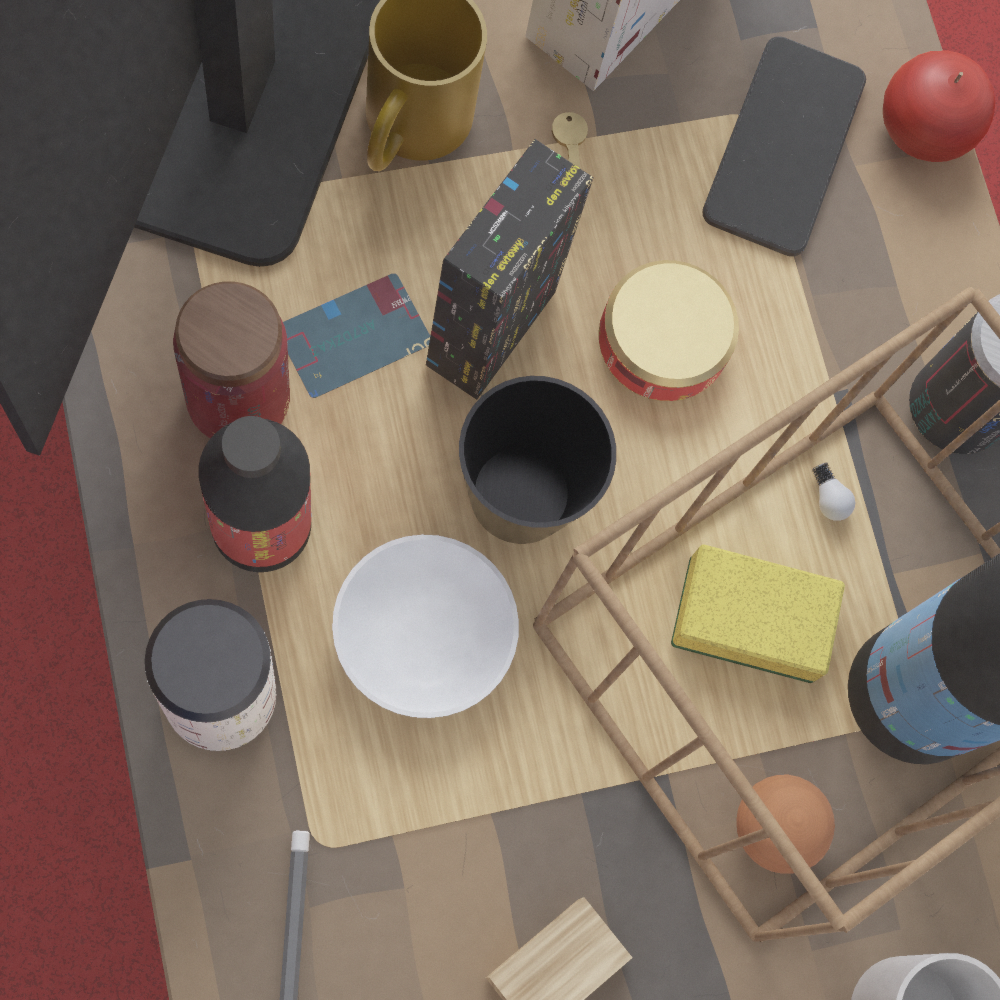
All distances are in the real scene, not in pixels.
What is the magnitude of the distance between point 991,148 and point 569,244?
51.06 inches

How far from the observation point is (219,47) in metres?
1.03

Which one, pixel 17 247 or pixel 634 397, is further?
pixel 634 397

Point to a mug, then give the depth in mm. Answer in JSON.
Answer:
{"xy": [423, 55], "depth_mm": 1152}

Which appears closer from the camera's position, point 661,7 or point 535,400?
point 535,400

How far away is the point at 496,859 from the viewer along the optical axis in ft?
3.39

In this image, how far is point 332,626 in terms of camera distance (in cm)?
106.0

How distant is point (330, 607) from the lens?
1.06 m

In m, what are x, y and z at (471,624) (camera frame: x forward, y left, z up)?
(1.064, 0.017, -0.075)

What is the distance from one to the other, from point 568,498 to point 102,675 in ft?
3.15

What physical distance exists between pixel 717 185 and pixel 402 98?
0.735 ft

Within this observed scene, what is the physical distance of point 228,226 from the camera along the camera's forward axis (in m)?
1.11

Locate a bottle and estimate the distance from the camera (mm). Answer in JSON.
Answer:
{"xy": [257, 493], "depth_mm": 938}

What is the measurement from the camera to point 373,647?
3.455ft

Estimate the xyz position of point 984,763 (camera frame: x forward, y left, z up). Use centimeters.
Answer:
(106.7, -29.4, -16.0)

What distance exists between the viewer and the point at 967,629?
0.88 metres

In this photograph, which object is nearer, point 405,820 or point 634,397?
point 405,820

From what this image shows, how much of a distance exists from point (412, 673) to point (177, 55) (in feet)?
1.26

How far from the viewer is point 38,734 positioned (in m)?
1.88
